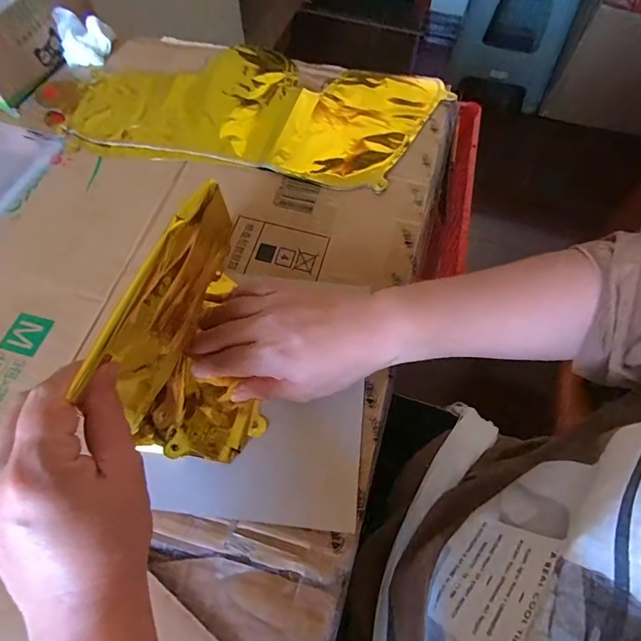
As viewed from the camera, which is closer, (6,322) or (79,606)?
(79,606)

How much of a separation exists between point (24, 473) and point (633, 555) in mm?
265

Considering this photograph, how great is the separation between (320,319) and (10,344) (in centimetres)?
26.1

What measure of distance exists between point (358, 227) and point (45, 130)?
0.37 metres

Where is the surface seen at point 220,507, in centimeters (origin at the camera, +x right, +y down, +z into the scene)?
(-6.9, 12.9, 28.5)

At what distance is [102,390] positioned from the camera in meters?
0.22

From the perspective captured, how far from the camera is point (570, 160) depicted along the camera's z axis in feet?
2.83

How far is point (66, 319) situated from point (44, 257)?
0.07 m

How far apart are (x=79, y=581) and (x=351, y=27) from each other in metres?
2.12

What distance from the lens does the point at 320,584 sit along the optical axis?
0.894 feet

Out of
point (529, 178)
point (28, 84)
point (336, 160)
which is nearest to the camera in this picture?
point (336, 160)

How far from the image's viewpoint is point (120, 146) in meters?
0.43

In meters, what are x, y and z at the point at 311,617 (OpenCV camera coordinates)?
(-0.006, 0.189, 0.263)

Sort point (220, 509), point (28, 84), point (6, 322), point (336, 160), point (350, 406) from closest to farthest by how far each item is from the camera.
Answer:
point (220, 509)
point (350, 406)
point (6, 322)
point (336, 160)
point (28, 84)

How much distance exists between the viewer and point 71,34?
0.49m

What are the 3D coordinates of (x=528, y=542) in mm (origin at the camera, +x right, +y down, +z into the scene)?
(148, 159, 295)

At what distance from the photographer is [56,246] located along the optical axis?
379 mm

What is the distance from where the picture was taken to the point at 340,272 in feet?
1.21

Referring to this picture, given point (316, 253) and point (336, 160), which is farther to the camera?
point (336, 160)

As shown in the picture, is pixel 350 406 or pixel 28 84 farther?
pixel 28 84

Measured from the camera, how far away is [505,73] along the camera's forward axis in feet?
5.51

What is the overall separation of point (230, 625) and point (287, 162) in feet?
1.27

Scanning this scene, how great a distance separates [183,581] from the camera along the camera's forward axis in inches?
10.53
